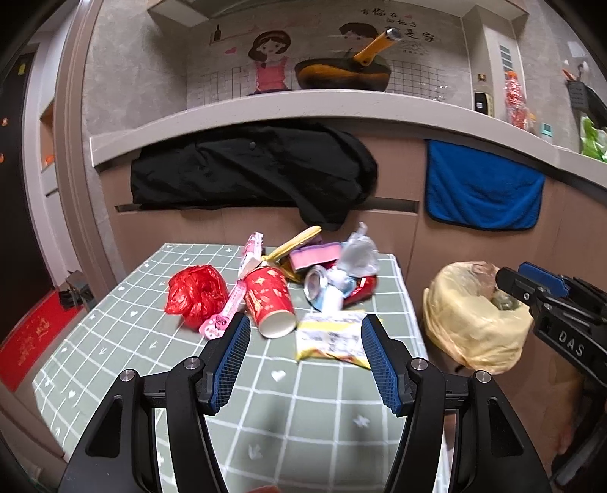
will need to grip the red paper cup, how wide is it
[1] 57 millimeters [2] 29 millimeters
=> [1]
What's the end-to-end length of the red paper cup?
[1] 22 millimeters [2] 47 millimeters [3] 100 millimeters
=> [3]
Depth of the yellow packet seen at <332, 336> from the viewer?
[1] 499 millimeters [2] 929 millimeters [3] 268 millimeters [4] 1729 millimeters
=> [3]
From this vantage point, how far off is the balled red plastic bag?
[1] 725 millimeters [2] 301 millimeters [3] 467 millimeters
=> [2]
